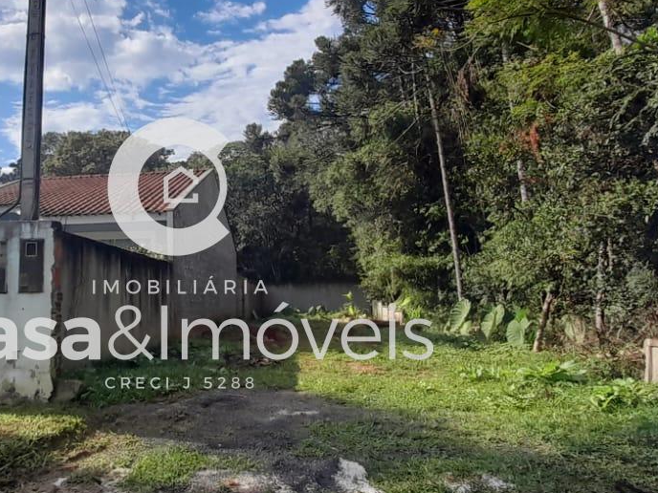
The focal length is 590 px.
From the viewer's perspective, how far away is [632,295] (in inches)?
361

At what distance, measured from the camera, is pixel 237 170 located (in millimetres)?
21038

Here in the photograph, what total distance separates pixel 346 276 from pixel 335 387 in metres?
13.9

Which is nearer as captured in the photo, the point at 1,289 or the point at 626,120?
the point at 1,289

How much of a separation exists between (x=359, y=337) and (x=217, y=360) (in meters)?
4.58

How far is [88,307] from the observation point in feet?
23.1

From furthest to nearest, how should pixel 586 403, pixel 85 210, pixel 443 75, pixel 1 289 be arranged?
pixel 443 75, pixel 85 210, pixel 586 403, pixel 1 289

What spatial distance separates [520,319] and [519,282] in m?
0.68

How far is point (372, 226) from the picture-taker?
16337 mm

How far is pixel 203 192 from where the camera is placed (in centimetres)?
1416

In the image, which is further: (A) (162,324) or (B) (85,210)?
(B) (85,210)

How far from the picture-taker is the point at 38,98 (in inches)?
224

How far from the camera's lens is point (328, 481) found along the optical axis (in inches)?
155

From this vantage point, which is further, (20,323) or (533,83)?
(533,83)

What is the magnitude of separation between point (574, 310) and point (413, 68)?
7523 millimetres

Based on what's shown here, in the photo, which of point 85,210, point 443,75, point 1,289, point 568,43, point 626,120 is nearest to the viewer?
point 1,289

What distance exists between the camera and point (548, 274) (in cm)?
1073

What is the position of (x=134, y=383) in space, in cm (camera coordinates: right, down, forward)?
(-232, 161, 646)

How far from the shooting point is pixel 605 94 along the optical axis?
26.8 feet

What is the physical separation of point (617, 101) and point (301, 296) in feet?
46.8

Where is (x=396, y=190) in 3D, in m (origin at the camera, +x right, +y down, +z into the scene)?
(1.33, -1.35, 15.25)

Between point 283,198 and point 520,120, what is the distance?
10752 mm

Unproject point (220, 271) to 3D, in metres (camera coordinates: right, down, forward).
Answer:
(-3.03, 0.68, 15.18)
